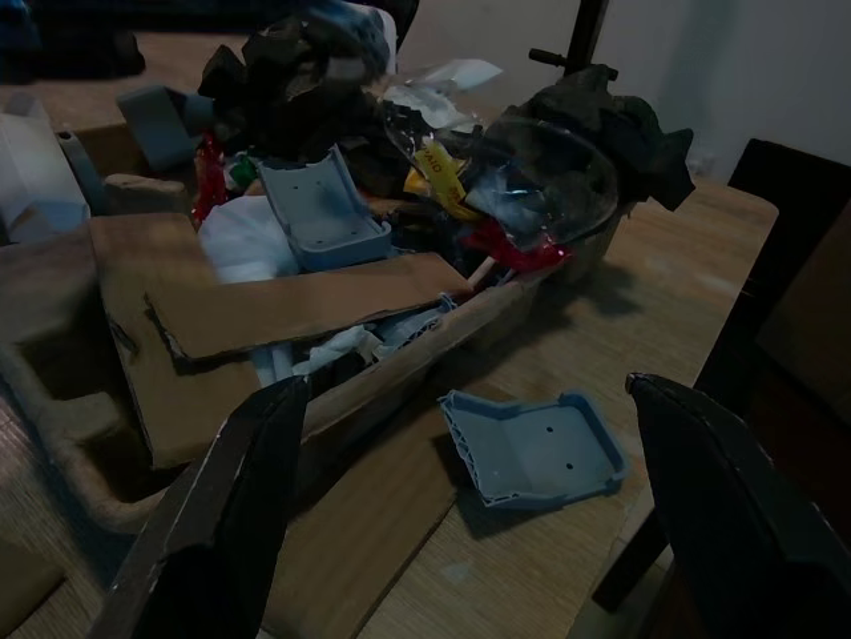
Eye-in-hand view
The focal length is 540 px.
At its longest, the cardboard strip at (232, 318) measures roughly 12.1 centimeters.
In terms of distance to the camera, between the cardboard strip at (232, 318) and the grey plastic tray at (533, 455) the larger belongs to the grey plastic tray.
